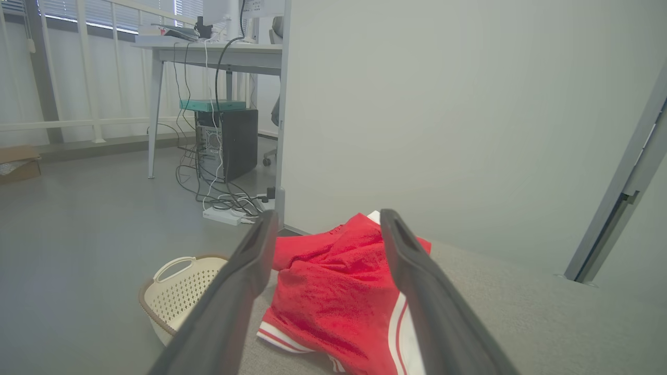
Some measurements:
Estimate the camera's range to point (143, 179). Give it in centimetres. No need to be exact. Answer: approx. 150 centimetres
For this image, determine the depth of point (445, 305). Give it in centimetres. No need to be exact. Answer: approx. 6 centimetres
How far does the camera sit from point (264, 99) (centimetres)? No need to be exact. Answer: approx. 256 centimetres
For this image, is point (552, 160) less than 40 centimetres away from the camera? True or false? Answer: false
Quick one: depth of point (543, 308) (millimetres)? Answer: approx. 331 millimetres
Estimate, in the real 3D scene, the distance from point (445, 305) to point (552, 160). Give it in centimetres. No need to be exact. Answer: approx. 74 centimetres
